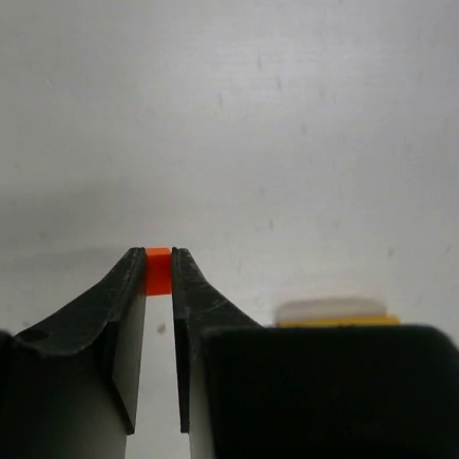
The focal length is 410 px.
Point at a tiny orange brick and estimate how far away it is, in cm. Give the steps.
Pixel: (157, 270)
Edge pixels: (158, 248), (158, 295)
Apparent size = 295 - 248 = 47 px
True size ≈ 1.7 cm
Depth = focal length * true size / apparent size = 410 * 1.7 / 47 = 14.8 cm
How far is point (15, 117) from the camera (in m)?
0.195
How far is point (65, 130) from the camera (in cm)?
19.8
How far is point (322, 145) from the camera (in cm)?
20.7
